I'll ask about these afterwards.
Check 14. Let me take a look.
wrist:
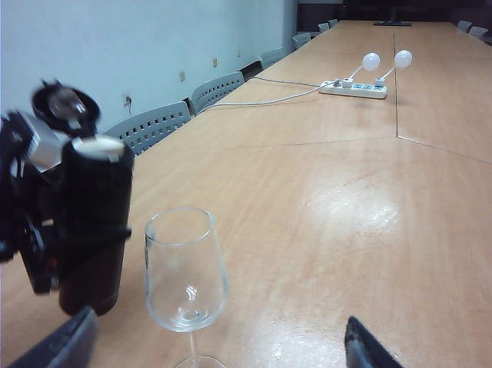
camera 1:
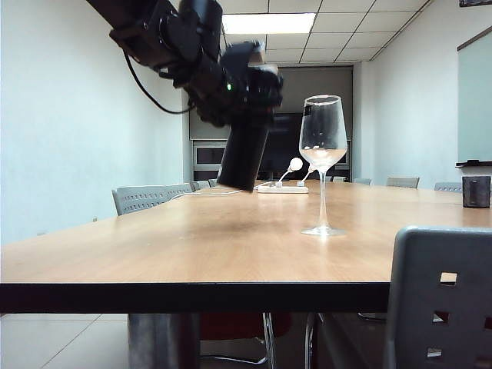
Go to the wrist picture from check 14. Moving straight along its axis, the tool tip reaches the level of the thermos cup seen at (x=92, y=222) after 7.8 inches.
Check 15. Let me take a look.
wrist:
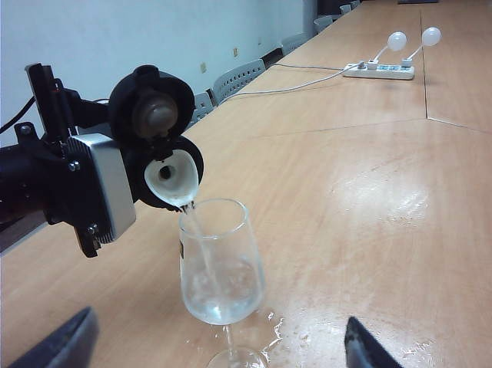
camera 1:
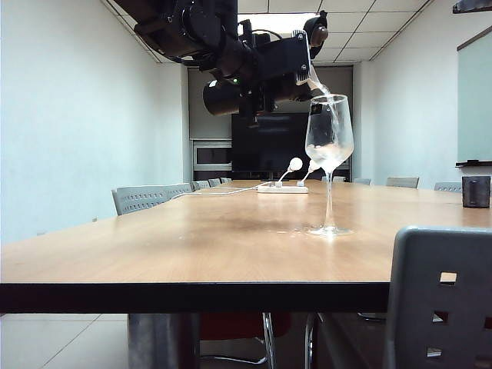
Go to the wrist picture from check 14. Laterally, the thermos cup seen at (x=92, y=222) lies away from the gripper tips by 5.7 inches to the left.
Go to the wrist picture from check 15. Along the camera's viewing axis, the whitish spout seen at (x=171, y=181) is 11.3 inches out.
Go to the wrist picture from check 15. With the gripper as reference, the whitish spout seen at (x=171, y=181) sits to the left.
